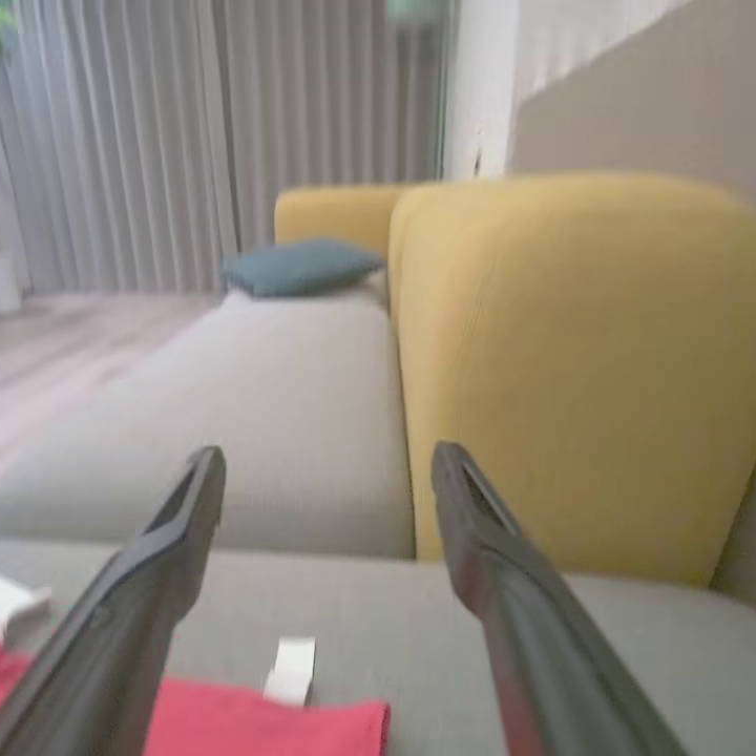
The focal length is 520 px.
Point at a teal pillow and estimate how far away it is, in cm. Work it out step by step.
Position in the image: (313, 266)
Edges: (228, 282), (373, 255)
Apparent span = sqrt((373 - 228)**2 + (282 - 255)**2) = 147 px
Actual span ~ 50.2 cm
Depth = focal length * actual span / apparent span = 520 * 50.2 / 147 = 177.6 cm
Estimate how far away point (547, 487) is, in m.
0.496
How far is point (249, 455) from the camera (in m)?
0.671
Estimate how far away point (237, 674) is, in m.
0.335
